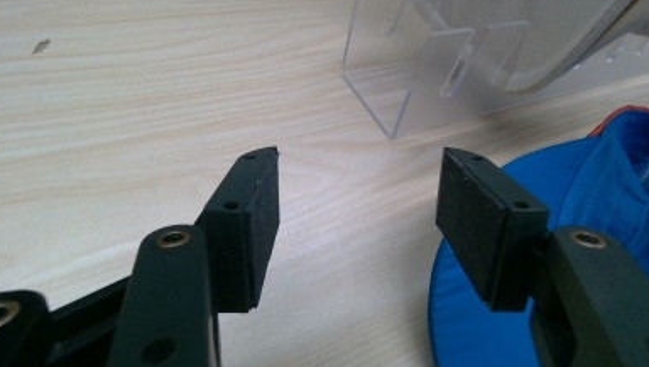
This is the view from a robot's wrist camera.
Prompt: Measure how far point (362, 151) and the blue cap near (621, 186) are from each other. Use meters.
Response: 0.125 m.

Prompt: How much more distant from the viewpoint is point (313, 12) than point (327, 98)? Use meters.
Response: 0.064 m.

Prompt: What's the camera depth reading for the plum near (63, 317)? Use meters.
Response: Not in frame.

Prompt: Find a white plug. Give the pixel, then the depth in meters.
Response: Not found.

